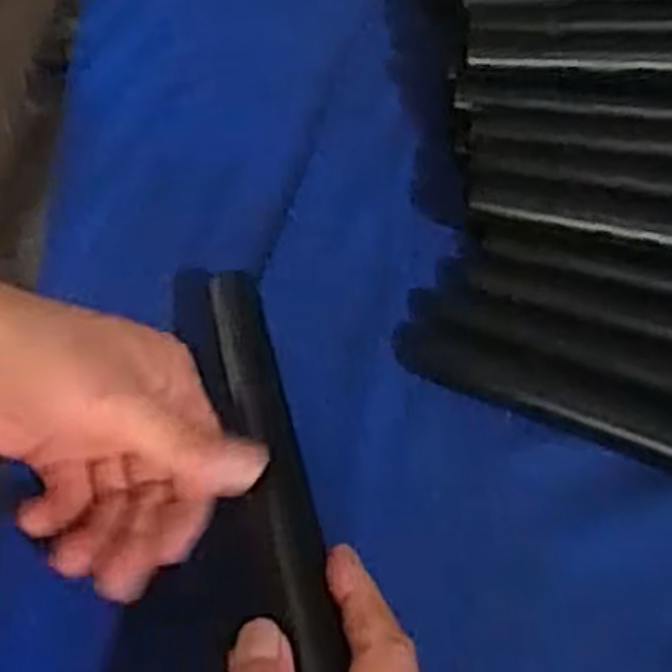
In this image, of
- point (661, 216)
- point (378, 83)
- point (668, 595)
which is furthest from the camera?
point (378, 83)

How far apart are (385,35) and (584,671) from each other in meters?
0.398

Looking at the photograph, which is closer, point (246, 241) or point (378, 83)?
point (246, 241)

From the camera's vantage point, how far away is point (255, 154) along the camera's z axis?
0.597 meters

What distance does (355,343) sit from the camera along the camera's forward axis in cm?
51.5

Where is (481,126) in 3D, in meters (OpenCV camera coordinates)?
(0.078, -0.114, 0.557)

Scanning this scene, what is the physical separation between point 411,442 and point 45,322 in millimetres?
186

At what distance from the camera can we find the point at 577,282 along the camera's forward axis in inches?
20.41

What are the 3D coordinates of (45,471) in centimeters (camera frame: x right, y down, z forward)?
(-12.1, 5.5, 43.7)

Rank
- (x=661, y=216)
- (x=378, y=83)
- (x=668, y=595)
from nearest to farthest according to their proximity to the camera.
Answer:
(x=668, y=595), (x=661, y=216), (x=378, y=83)

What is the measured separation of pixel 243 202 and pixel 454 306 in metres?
0.132

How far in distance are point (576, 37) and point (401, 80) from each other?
0.369ft

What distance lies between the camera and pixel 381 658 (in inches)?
13.25

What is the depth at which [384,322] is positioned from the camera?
0.521 m

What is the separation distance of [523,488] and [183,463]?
0.164 meters

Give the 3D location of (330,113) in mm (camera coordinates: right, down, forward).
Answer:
(-3, -135, 617)

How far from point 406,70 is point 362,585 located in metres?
0.374

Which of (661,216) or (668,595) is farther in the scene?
(661,216)

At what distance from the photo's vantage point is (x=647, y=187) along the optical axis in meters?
0.532

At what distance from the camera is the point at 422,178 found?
57.6 centimetres

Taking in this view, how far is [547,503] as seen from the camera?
0.475m

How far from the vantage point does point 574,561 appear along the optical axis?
1.519 feet
